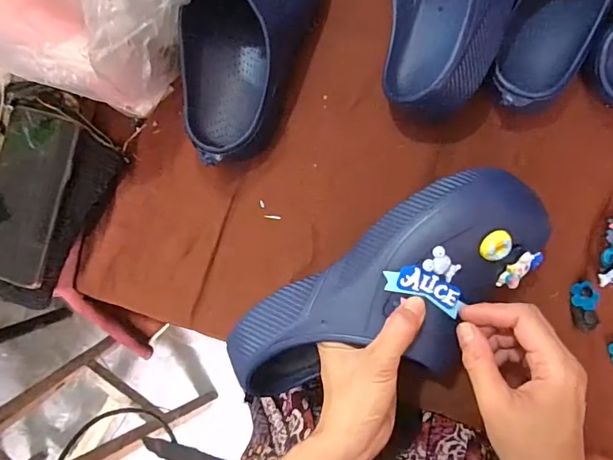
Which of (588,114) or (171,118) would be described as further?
(171,118)

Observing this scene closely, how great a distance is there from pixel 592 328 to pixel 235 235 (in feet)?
1.13

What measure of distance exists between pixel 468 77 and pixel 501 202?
0.12 meters

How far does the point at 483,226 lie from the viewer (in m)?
0.32

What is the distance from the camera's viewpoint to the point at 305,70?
0.47m

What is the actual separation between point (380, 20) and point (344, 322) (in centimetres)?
32.9

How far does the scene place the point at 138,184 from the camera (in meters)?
0.48

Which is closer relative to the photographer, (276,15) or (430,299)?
(430,299)

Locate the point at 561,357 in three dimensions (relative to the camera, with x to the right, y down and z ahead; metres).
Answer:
(0.156, 0.078, 0.263)

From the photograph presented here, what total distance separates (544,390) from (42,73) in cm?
44.7

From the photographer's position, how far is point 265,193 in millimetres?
460

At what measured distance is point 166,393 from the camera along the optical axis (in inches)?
44.07

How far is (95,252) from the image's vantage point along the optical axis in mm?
482

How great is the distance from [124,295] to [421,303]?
0.997ft

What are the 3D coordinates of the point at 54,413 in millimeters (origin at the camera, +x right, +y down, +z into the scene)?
(-642, 471, 1212)

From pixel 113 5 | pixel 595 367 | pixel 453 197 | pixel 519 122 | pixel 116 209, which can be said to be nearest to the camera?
pixel 113 5

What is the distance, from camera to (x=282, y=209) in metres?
0.46

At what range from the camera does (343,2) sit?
0.48 metres

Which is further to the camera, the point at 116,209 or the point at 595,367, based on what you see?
the point at 116,209

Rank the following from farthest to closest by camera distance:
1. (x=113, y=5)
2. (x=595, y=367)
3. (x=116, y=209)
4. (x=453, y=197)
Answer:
1. (x=116, y=209)
2. (x=595, y=367)
3. (x=453, y=197)
4. (x=113, y=5)

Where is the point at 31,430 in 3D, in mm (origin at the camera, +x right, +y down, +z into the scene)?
(-686, 504, 1194)

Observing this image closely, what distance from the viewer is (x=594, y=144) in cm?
40.4

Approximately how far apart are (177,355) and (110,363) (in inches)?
6.23
